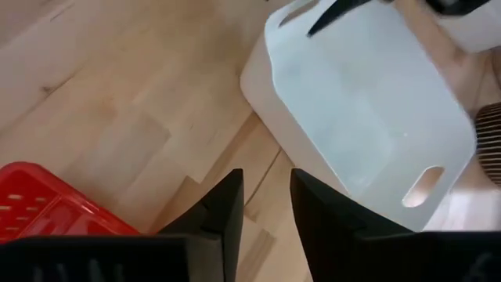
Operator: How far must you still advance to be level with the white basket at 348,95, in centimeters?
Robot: roughly 19.6 centimeters
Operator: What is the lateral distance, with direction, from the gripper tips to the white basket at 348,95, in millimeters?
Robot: 103 millimeters right
